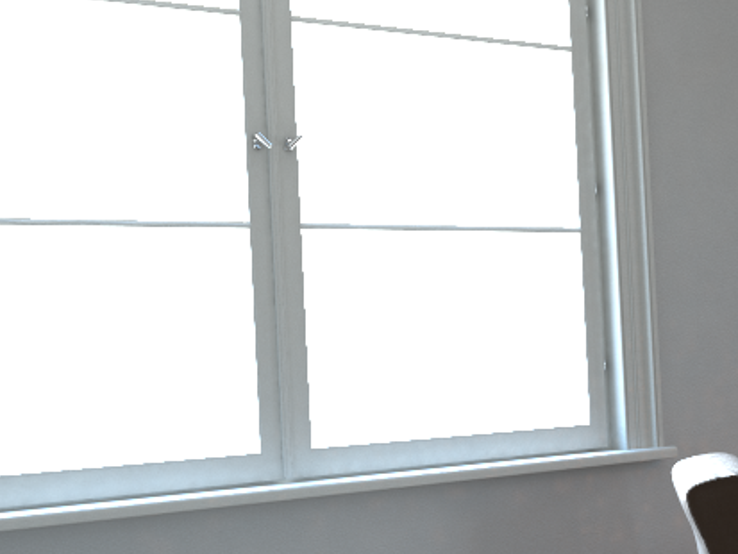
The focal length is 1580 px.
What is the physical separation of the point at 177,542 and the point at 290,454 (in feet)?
1.28

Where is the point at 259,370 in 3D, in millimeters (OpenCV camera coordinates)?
(-280, 247, 4214)

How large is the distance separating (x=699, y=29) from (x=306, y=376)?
72.2 inches

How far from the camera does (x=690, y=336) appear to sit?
4994mm

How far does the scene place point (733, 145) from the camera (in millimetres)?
5156

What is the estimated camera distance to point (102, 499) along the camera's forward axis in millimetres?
3985

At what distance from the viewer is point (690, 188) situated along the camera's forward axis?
504 centimetres

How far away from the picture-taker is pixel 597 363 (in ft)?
15.8

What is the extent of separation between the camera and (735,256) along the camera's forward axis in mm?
5126

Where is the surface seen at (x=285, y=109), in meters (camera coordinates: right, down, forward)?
(-0.22, -0.44, 4.31)

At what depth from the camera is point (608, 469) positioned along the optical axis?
15.7ft

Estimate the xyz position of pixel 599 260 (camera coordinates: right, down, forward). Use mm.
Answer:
(715, -54, 4889)

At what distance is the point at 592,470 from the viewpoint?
15.6ft

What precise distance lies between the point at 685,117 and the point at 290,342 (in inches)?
63.2

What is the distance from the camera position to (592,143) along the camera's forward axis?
488cm

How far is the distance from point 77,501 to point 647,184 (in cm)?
200
